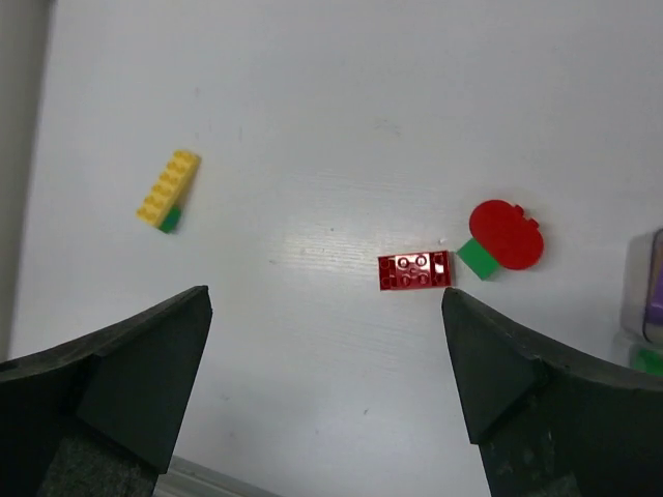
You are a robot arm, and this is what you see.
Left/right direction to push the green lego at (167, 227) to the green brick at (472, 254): right.
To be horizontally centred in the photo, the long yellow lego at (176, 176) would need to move right.
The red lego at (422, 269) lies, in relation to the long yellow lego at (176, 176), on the right side of it in the image.
